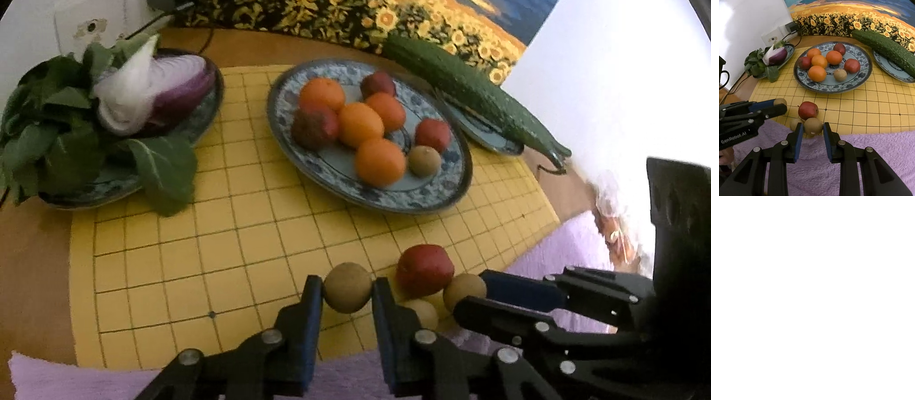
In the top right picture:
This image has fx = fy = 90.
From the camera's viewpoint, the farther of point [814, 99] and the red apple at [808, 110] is point [814, 99].
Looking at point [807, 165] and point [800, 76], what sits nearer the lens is point [807, 165].
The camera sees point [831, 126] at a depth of 14.0 cm.
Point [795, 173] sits 9.9 cm from the camera.
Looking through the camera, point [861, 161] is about 6.1 cm away.
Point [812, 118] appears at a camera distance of 12.4 cm.
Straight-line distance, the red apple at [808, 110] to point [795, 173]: 10.0 cm.
